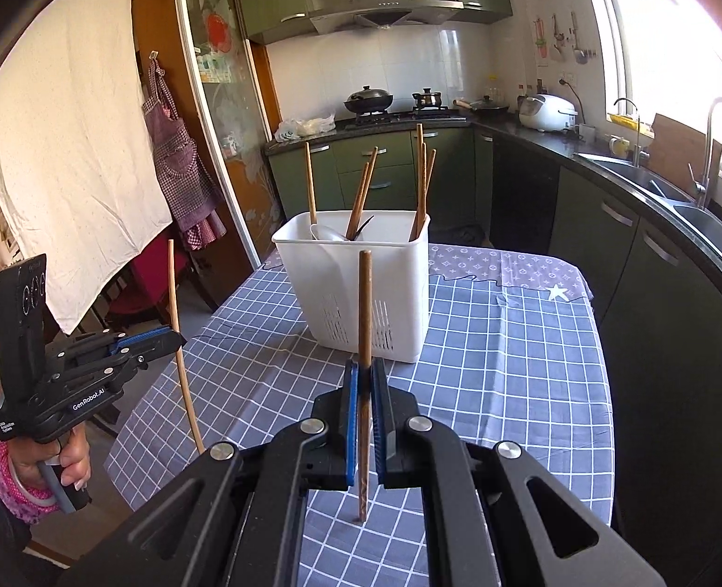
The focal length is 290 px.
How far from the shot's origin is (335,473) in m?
0.063

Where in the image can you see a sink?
(660, 194)

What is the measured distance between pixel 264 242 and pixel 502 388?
1.488 m

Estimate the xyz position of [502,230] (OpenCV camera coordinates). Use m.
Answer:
(0.784, -0.353, 1.439)

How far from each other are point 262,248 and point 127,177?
0.841 meters

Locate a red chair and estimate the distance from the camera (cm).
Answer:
[147,282], 105.5 cm

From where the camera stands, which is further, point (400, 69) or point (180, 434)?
point (400, 69)

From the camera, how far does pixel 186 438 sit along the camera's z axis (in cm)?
27.1

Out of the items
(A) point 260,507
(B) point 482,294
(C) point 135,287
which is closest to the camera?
(A) point 260,507

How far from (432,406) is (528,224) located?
1.160 metres

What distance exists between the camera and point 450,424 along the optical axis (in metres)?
0.251

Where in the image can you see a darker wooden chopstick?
(365,310)

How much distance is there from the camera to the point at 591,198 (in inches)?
24.54

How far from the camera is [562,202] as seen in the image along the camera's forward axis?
0.793 meters

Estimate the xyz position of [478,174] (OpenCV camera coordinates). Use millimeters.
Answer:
(734, -744, 1580)

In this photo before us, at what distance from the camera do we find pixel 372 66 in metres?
1.615

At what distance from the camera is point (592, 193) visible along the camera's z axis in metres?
0.614

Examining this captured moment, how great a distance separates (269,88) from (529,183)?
71.95 inches

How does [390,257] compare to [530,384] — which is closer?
[390,257]

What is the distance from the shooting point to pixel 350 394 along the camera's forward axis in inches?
3.75
